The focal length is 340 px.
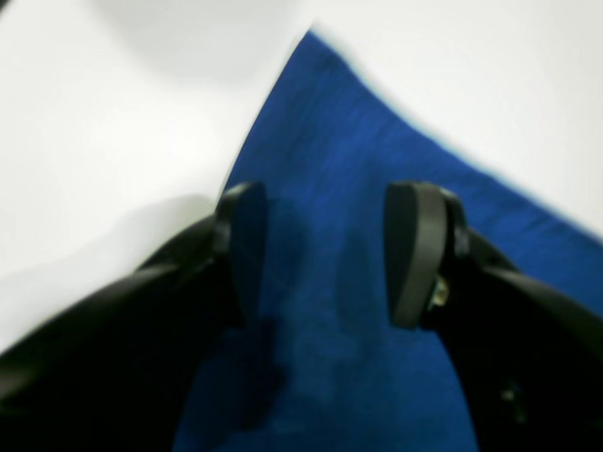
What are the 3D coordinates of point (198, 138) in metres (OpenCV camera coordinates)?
(-0.043, -0.037, 0.150)

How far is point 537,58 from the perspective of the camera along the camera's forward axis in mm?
240

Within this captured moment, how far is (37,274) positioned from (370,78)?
17.1 cm

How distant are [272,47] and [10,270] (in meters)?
0.138

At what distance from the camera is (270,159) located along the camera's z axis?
0.527 ft

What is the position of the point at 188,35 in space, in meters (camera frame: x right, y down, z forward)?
(-0.048, -0.082, 0.154)

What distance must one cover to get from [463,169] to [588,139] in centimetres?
15.0

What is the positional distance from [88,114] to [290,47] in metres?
0.093

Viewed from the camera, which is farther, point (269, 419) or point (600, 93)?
point (600, 93)

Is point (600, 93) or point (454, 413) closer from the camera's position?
point (454, 413)

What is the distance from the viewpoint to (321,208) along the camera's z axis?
6.44 inches

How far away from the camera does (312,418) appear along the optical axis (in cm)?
15.0

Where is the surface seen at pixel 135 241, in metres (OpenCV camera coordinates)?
(-0.063, 0.006, 0.138)

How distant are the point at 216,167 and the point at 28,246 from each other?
0.070 metres

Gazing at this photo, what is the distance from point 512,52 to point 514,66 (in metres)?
0.011

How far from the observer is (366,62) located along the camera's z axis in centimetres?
18.5

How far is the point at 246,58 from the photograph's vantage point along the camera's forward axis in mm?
162

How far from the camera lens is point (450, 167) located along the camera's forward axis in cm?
19.7

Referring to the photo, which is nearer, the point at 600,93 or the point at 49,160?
the point at 49,160

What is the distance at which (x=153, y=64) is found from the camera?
0.148 metres

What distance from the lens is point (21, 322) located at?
0.124 meters
